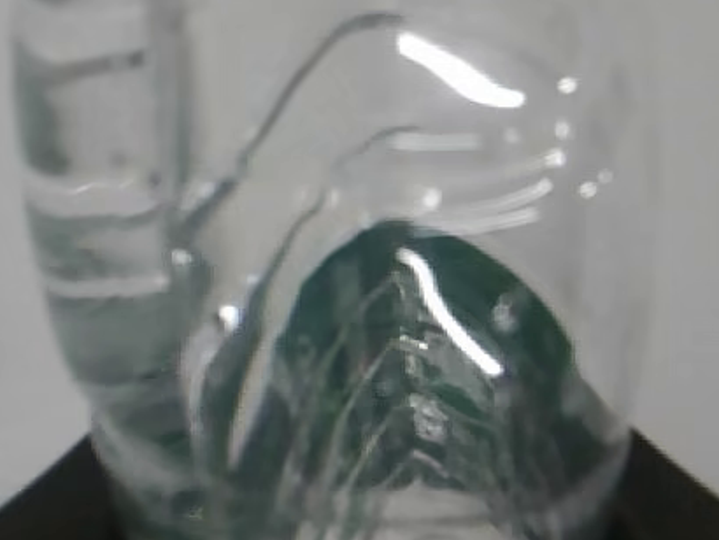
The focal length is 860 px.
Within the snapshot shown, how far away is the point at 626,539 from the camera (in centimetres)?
7.8

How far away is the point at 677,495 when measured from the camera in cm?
8.4

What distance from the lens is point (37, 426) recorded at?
0.320 meters

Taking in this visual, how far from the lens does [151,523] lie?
0.314 ft

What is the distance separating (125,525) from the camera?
8.7 cm

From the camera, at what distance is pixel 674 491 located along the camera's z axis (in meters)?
0.085

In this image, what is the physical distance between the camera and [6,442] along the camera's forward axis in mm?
305

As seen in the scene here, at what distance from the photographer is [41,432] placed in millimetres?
322

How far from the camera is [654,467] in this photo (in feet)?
0.292
